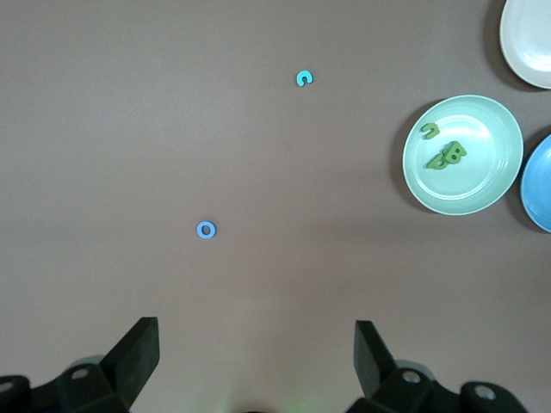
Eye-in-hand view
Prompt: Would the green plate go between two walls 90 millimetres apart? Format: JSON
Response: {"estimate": false}

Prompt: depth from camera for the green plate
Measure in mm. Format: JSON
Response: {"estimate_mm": 566}

